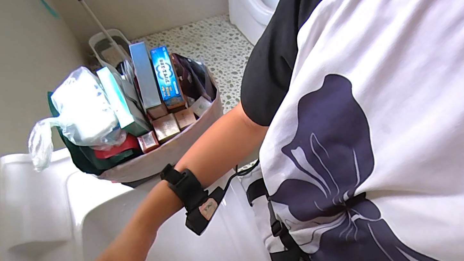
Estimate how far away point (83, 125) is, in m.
0.356
